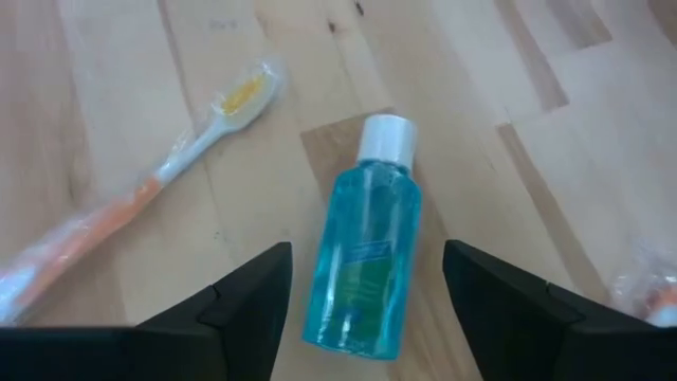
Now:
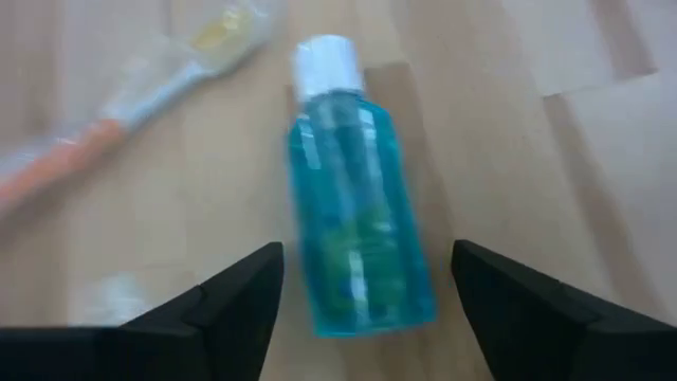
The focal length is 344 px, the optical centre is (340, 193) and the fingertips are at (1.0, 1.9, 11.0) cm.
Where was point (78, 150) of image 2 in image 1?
[129, 207]
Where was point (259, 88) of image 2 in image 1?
[277, 138]
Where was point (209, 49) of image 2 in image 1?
[235, 109]
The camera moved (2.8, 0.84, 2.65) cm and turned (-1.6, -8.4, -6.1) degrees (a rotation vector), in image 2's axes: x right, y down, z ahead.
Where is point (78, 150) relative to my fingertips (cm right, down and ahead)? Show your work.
Same point in image 1: (129, 207)
Lens distortion: small
With the camera's turn undone = (129, 207) rotated by (1.6, 8.4, 6.1) degrees = (193, 178)
Disparity in x = 193 - 78 = 115 px
Pixels from centre = 193 - 340 = -147 px
Depth = (focal length * move right - pixels from centre * move ahead) / disparity = (344 * 2.8 - (-147) * 2.65) / 115 = (963.2 - (-389.55)) / 115 = 1352.75 / 115 = 11.8 cm
Right of the camera = (x - centre x) * depth / focal length = (78 - 340) * 11.8 / 344 = -9.0 cm
Down from the camera = (y - centre y) * depth / focal length = (150 - 193) * 11.8 / 344 = -1.5 cm
Offset = (right, down, depth) - fingertips = (-9.0, -1.5, 11.8) - (1.0, 1.9, 11.0) = (-10.0, -3.4, 0.8) cm
Between the fingers? no
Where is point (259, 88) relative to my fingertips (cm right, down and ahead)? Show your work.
Same point in image 1: (277, 138)
Lens distortion: small
With the camera's turn undone = (277, 138) rotated by (1.6, 8.4, 6.1) degrees = (334, 125)
Disparity in x = 334 - 259 = 75 px
Pixels from centre = 334 - 340 = -6 px
Depth = (focal length * move right - pixels from centre * move ahead) / disparity = (344 * 2.8 - (-6) * 2.65) / 75 = (963.2 - (-15.9)) / 75 = 979.1 / 75 = 13.1 cm
Right of the camera = (x - centre x) * depth / focal length = (259 - 340) * 13.1 / 344 = -3.1 cm
Down from the camera = (y - centre y) * depth / focal length = (88 - 193) * 13.1 / 344 = -4.0 cm
Offset = (right, down, depth) - fingertips = (-3.1, -4.0, 13.1) - (1.0, 1.9, 11.0) = (-4.1, -5.9, 2.1) cm
Between the fingers? no
